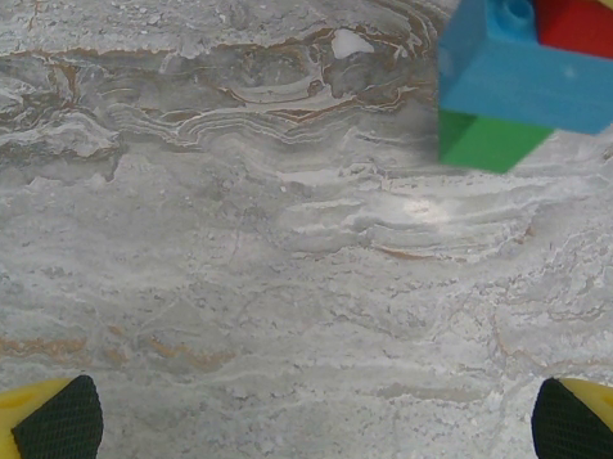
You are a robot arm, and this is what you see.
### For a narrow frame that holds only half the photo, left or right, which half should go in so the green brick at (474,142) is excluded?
Left

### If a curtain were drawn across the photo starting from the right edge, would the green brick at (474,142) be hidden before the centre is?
Yes

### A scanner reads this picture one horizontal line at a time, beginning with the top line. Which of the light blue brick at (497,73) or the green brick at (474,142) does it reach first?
The light blue brick

